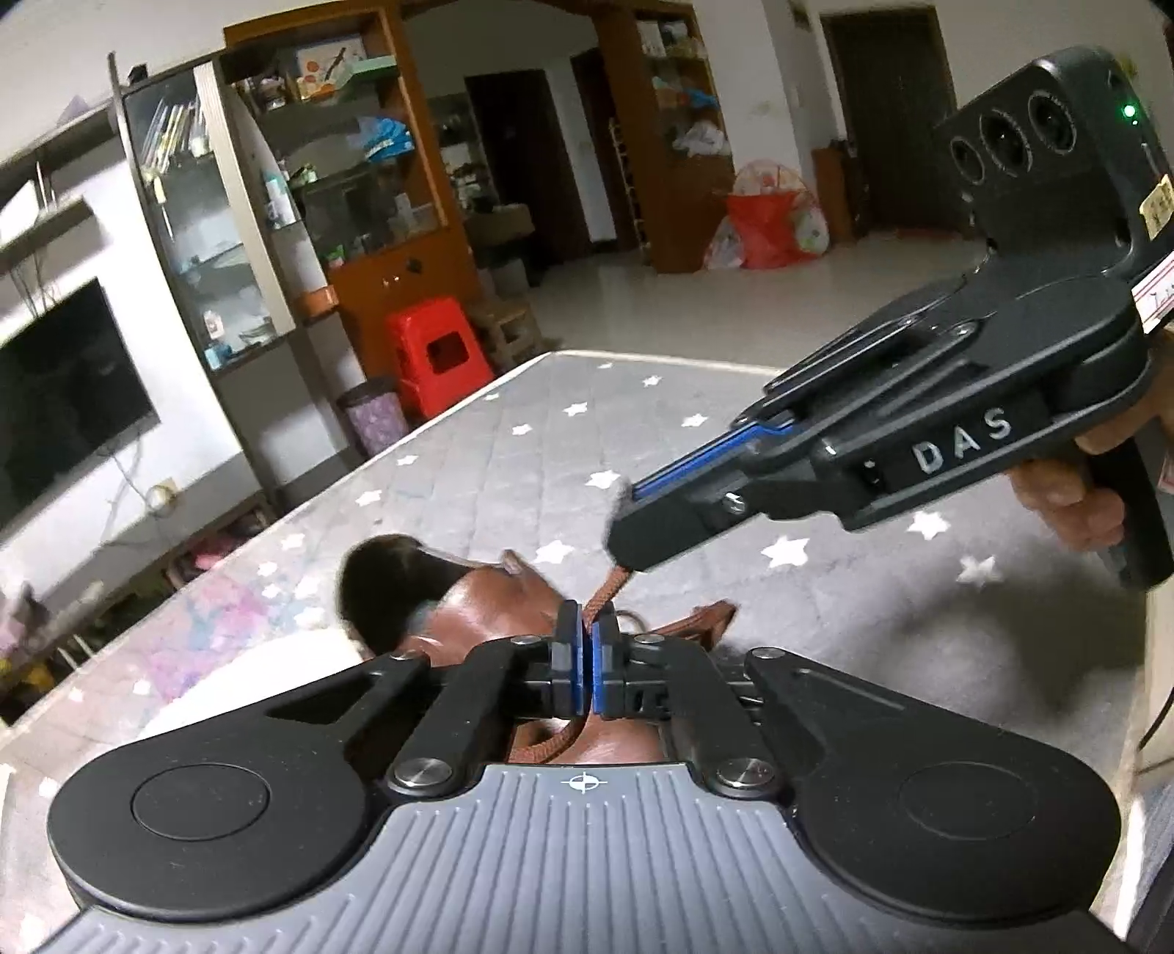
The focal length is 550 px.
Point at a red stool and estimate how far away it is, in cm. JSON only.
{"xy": [442, 362], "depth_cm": 217.8}
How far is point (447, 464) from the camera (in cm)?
50.5
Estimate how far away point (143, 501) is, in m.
1.696
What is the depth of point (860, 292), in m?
2.493
